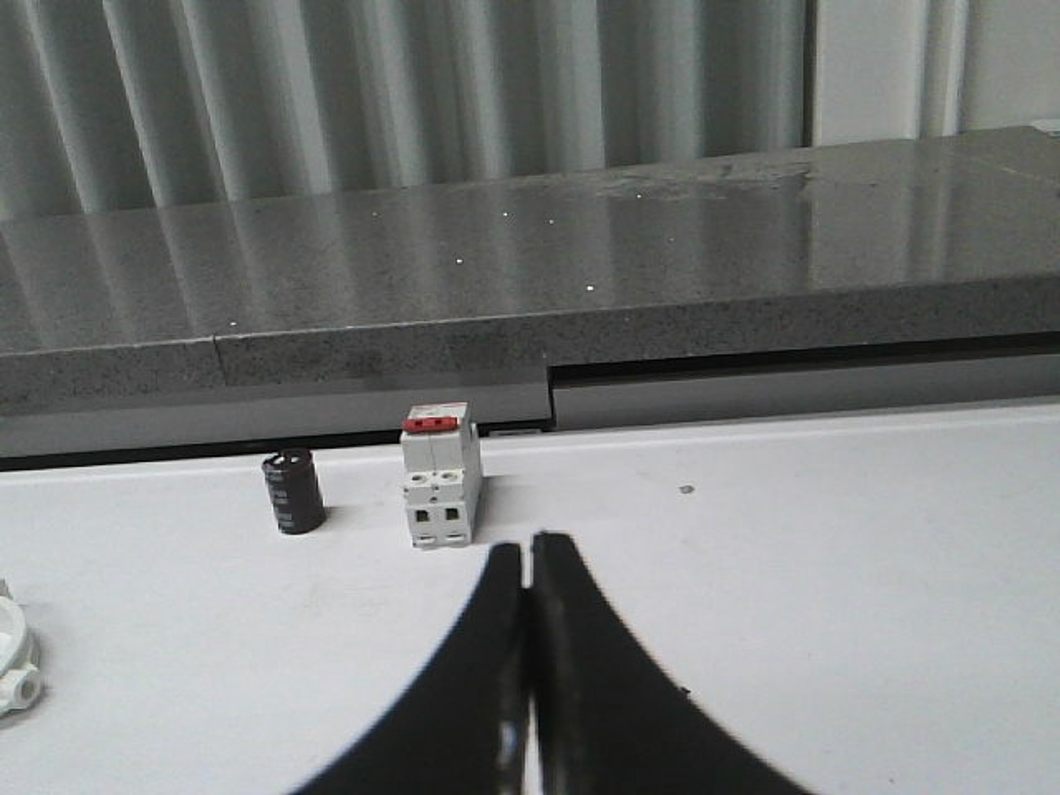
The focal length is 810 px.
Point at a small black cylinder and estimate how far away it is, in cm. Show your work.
Pixel: (292, 484)
Opposite edges: (284, 450), (305, 532)
Size in the image = √((305 - 284)² + (532 - 450)²) = 85 px
Physical size ≈ 5.2 cm
Distance from the camera = focal length × physical size / size in the image = 810 × 5.2 / 85 = 49.6 cm
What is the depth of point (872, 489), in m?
0.487
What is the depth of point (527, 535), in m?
0.480
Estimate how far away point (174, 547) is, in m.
0.512
